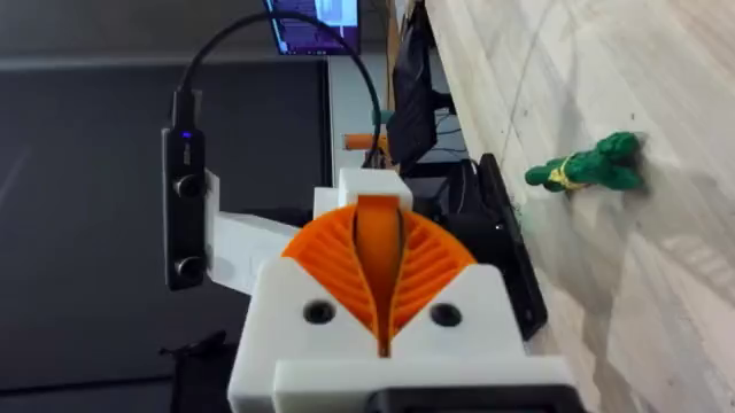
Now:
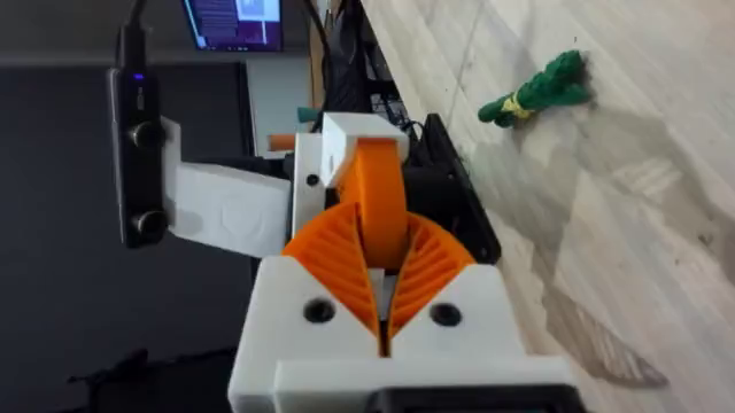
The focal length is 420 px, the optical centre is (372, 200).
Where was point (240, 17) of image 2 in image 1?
[319, 22]
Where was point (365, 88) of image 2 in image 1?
[430, 105]
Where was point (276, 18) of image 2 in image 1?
[353, 23]
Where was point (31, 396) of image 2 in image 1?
[130, 362]
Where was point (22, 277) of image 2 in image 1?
[127, 256]
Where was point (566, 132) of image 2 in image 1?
[618, 214]
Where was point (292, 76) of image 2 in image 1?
[371, 72]
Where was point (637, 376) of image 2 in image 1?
out of view
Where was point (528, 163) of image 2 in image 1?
[579, 231]
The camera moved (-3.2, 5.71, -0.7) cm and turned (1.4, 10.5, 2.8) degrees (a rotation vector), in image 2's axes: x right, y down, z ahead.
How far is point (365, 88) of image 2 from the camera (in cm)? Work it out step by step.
Match in image 1: (430, 105)
Lens distortion: small
With the camera's turn undone = (430, 105) rotated by (-1.4, -10.5, -2.8) degrees = (348, 116)
Shift in y = 116 - 88 = 28 px
Pixels from centre = 116 - 200 = -84 px
Depth = (focal length · move down - pixels from centre · move ahead) / shift = (420 · 5.71 - (-84) · (-0.7)) / 28 = (2398.2 - 58.8) / 28 = 2339.4 / 28 = 83.5 cm
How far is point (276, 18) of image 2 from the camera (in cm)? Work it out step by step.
Match in image 1: (353, 23)
Lens distortion: small
With the camera's turn undone = (353, 23) rotated by (-1.4, -10.5, -2.8) degrees = (266, 33)
Shift in y = 33 - 18 = 15 px
Pixels from centre = 33 - 200 = -167 px
Depth = (focal length · move down - pixels from centre · move ahead) / shift = (420 · 5.71 - (-167) · (-0.7)) / 15 = (2398.2 - 116.9) / 15 = 2281.3 / 15 = 152.1 cm
